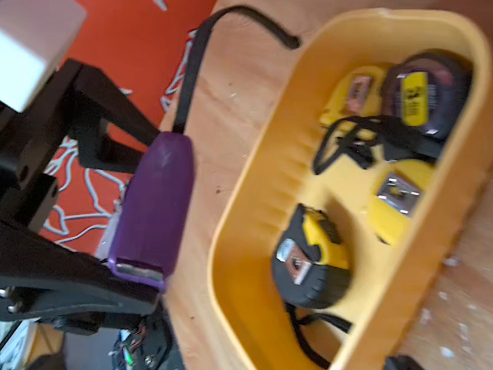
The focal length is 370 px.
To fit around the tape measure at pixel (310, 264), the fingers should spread 6.1cm.
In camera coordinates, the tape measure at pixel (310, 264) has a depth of 28.2cm.
